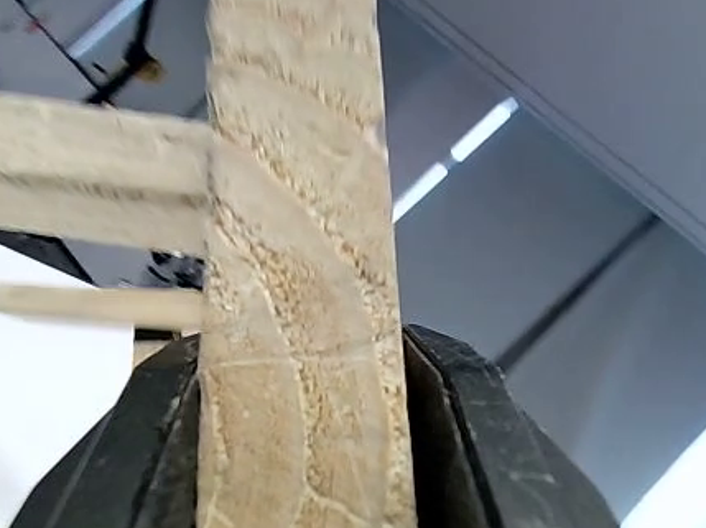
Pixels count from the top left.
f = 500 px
The point at column 310, row 92 appears at a camera distance of 0.090 m.
In this photo, of the point at column 308, row 463 and the point at column 246, row 55, the one closer to the camera is the point at column 308, row 463.
The distance separating the point at column 25, row 106 and the point at column 308, row 463 is roughly 0.084 m.
The additional distance from the camera to the point at column 25, row 106, beyond the point at column 254, row 359, is 0.024 m.
From the camera's viewpoint, the farther of the point at column 69, row 209 and the point at column 400, row 364 is the point at column 69, row 209.
